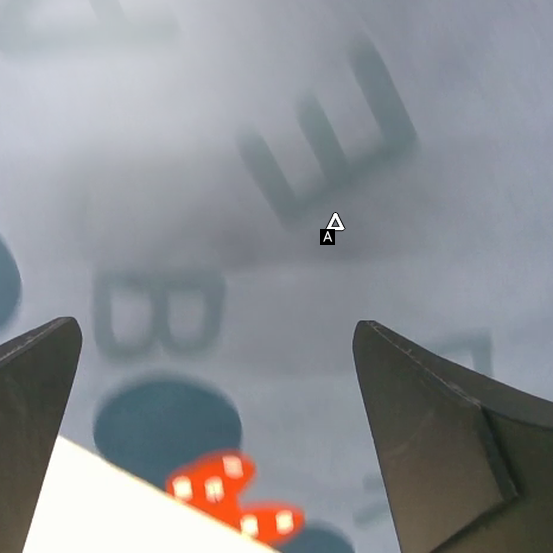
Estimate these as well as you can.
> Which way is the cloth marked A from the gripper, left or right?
right
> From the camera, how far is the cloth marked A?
174 mm
